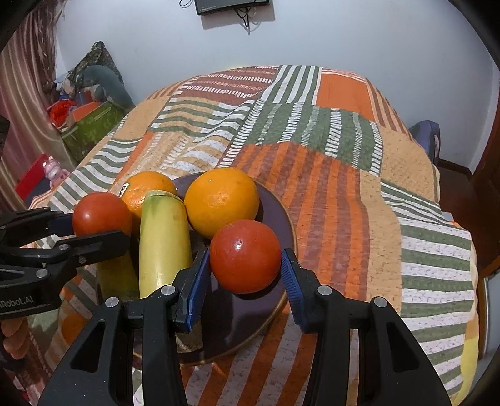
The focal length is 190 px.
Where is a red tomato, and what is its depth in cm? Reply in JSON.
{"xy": [245, 254], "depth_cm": 9.9}
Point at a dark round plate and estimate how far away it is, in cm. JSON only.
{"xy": [231, 319], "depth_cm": 10.9}
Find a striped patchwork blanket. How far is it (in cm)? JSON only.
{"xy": [316, 134], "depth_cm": 22.9}
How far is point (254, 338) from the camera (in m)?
0.105
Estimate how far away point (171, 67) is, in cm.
95.6
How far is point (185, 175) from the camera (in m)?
0.215
